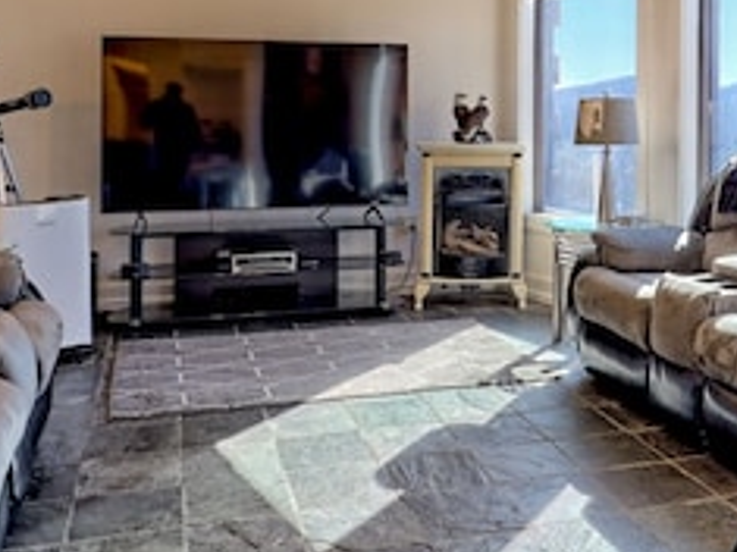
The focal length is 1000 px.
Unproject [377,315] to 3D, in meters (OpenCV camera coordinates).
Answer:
(0.08, 0.21, 5.91)

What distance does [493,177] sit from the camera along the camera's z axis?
234 inches

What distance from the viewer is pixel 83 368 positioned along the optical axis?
5054 millimetres

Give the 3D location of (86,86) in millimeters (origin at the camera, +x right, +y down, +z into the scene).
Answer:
(-1550, -1099, 5995)

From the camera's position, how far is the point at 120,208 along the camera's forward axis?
572 cm

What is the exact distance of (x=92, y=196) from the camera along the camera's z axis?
20.0ft

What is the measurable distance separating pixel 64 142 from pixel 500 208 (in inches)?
97.5

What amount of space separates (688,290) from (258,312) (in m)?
3.00

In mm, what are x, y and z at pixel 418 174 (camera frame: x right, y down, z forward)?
(329, -650, 6358)

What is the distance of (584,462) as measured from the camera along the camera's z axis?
3.41 metres

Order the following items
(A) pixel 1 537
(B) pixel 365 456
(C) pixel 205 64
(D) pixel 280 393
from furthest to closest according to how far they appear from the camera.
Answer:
(C) pixel 205 64 → (D) pixel 280 393 → (B) pixel 365 456 → (A) pixel 1 537

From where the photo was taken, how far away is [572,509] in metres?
3.04

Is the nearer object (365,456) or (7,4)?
(365,456)

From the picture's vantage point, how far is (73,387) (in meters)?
4.71

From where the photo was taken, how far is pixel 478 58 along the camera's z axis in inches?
253

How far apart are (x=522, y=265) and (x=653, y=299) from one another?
2.63 m

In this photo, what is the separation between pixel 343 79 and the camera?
5.85m

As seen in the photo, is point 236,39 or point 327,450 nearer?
point 327,450

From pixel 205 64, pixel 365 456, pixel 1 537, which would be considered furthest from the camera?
pixel 205 64

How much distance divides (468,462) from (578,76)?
3264mm

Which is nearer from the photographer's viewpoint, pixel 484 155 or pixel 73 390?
pixel 73 390

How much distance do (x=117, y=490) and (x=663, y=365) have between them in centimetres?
184

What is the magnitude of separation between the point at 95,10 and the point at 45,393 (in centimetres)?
302
